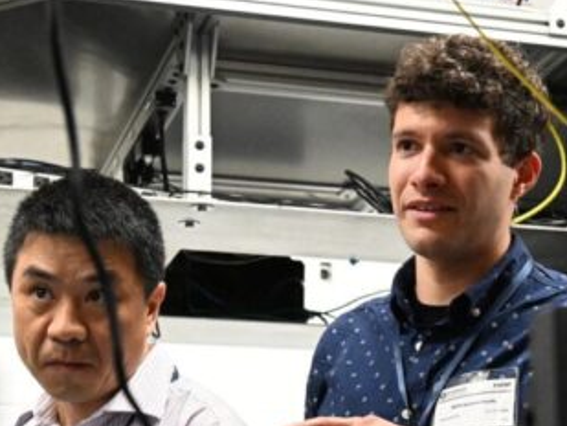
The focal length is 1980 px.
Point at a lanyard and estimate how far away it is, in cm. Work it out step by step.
Location: (455, 358)
Endpoints: (400, 419), (534, 259)
Apparent span = √((534 - 400)² + (419 - 259)²) = 209 px
Actual span ≈ 23.2 cm
Depth = focal length × actual span / apparent span = 1980 × 23.2 / 209 = 219.8 cm
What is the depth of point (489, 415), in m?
2.100
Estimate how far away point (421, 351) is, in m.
2.262
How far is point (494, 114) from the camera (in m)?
2.186
